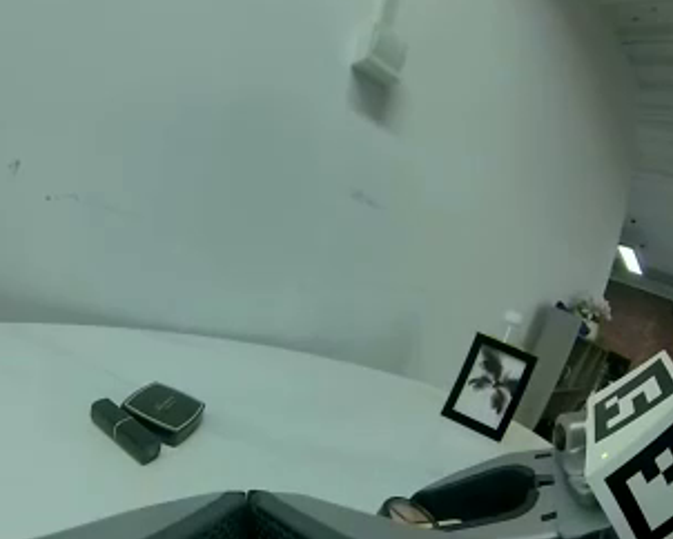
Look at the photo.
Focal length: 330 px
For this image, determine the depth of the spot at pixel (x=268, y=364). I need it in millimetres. 517 millimetres
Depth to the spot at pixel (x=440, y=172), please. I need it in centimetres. 81.3 centimetres
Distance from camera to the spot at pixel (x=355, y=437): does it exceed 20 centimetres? yes
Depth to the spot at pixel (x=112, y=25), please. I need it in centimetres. 38.2 centimetres
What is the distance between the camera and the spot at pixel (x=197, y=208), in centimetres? 50.7 centimetres
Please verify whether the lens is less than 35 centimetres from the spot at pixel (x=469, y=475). yes
